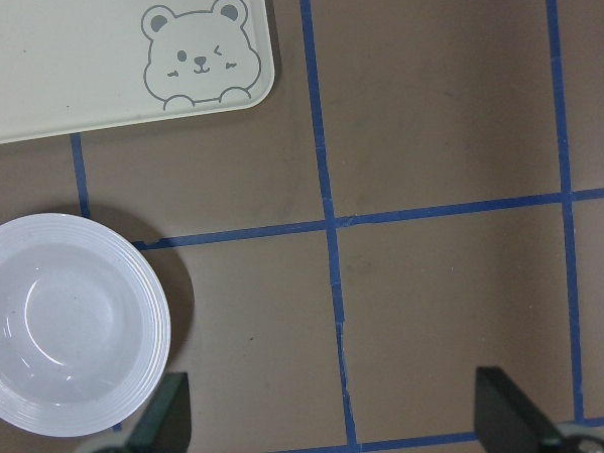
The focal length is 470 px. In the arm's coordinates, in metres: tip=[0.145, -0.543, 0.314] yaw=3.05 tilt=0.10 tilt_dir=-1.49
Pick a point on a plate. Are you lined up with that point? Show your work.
Plate: at (69, 312)
Spot straight below the gripper: (313, 262)
Gap right in the picture ~ -0.254 m
Gap up in the picture ~ -0.047 m
Picture right, in the arm's axes = (cos(yaw), sin(yaw)) = (cos(3.05), sin(3.05)) = (-0.996, 0.091)
Picture up, in the arm's axes = (-sin(yaw), cos(yaw)) = (-0.091, -0.996)
Move = gap right * picture right + gap up * picture up = -0.254 * (-0.996, 0.091) + (-0.047) * (-0.091, -0.996) = (0.257, 0.024) m
New position = tip + move = (0.145, -0.543) + (0.257, 0.024) = (0.402, -0.519) m
Length of the move = sqrt(0.257**2 + 0.024**2) = 0.258 m
Lined up (within 0.02 m)? 0.258 >= 0.02, so no
